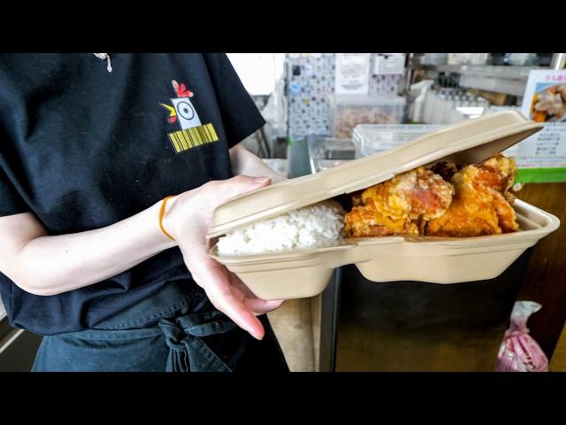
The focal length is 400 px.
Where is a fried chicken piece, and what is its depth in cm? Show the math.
Location: (399, 204)
Edge pixels: (344, 227), (451, 185)
Size in pixels = sqrt((451 - 344)^2 + (227 - 185)^2) = 115 px
Actual size ≈ 8.3 cm
Depth = focal length * actual size / size in pixels = 400 * 8.3 / 115 = 28.9 cm
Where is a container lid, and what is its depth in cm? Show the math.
Location: (378, 169)
Edge pixels: (213, 220), (542, 124)
Size in pixels = sqrt((542 - 213)^2 + (220 - 124)^2) = 343 px
Actual size ≈ 22.4 cm
Depth = focal length * actual size / size in pixels = 400 * 22.4 / 343 = 26.1 cm
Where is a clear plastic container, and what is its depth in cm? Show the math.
Location: (386, 136)
Edge pixels: (355, 142), (443, 126)
Size in pixels = sqrt((443 - 355)^2 + (142 - 126)^2) = 89 px
Actual size ≈ 14.2 cm
Depth = focal length * actual size / size in pixels = 400 * 14.2 / 89 = 63.8 cm
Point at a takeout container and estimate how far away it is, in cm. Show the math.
Location: (386, 250)
Edge pixels: (210, 255), (553, 215)
Size in pixels = sqrt((553 - 210)^2 + (255 - 215)^2) = 345 px
Actual size ≈ 23.5 cm
Depth = focal length * actual size / size in pixels = 400 * 23.5 / 345 = 27.2 cm
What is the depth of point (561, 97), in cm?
52.4
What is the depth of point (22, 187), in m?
0.301
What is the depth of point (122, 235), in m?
0.295
